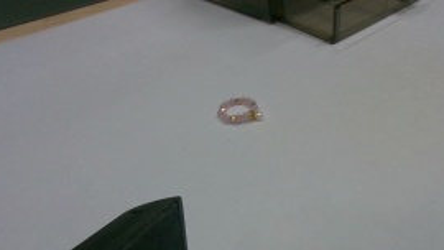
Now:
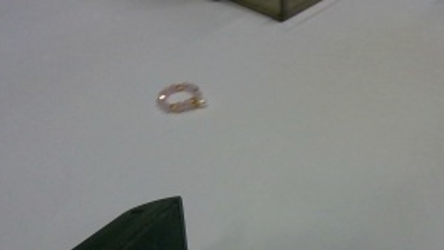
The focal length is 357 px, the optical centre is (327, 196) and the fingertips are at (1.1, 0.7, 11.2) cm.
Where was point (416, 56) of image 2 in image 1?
out of view
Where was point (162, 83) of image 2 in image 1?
[223, 96]
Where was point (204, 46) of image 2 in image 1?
[261, 65]
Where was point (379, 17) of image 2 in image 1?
[427, 41]
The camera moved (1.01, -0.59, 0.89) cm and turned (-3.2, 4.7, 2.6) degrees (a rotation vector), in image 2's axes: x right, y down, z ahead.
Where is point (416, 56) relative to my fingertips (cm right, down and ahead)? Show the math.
Same point in image 1: out of view, so can't triangulate
Estimated depth ≈ 25.7 cm
Right of the camera = (x − centre x) × depth ÷ focal length = (416 − 327) × 25.7 ÷ 357 = 6.4 cm
Down from the camera = (y − centre y) × depth ÷ focal length = (56 − 196) × 25.7 ÷ 357 = -10.1 cm
From the fingertips = (right, down, depth) − fingertips = (6.4, -10.1, 25.7) − (1.1, 0.7, 11.2) = (5.3, -10.8, 14.5) cm
Would the fingertips close on that exact spot? no
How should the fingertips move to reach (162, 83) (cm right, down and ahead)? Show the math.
Same point in image 1: (223, 96)
Lens distortion: small
Corrected for the turn = (223, 96) rotated by (3.2, -4.7, -2.6) degrees = (183, 77)
Shift in x = 183 − 162 = 21 px
Pixels from centre = 183 − 327 = -144 px
Depth = (focal length × move right − pixels from centre × move ahead) ÷ shift = (357 × 1.01 − (-144) × 0.89) ÷ 21 = (360.57 − (-128.16)) ÷ 21 = 488.73 ÷ 21 = 23.3 cm
Right of the camera = (x − centre x) × depth ÷ focal length = (162 − 327) × 23.3 ÷ 357 = -10.8 cm
Down from the camera = (y − centre y) × depth ÷ focal length = (83 − 196) × 23.3 ÷ 357 = -7.4 cm
From the fingertips = (right, down, depth) − fingertips = (-10.8, -7.4, 23.3) − (1.1, 0.7, 11.2) = (-11.9, -8.1, 12.1) cm
Would the fingertips close on that exact spot? no
